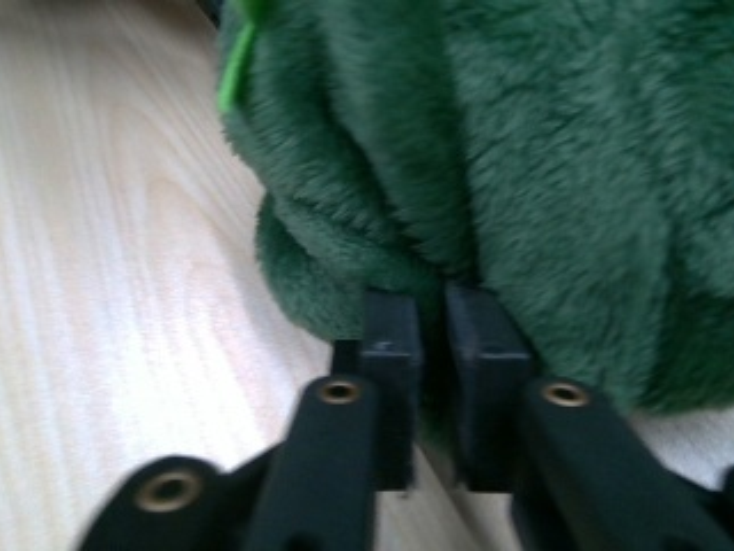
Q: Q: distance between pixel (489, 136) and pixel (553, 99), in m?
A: 0.011 meters
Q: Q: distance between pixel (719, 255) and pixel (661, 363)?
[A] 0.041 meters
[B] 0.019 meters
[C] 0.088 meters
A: [B] 0.019 meters
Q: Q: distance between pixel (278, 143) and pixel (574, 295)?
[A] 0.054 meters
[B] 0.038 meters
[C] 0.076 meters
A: [A] 0.054 meters
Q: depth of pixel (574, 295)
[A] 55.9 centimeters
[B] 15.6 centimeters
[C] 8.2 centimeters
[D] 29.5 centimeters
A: [C] 8.2 centimeters
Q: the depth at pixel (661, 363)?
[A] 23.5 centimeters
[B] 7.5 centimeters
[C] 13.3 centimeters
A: [B] 7.5 centimeters
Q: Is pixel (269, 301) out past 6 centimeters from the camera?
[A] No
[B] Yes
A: [B] Yes
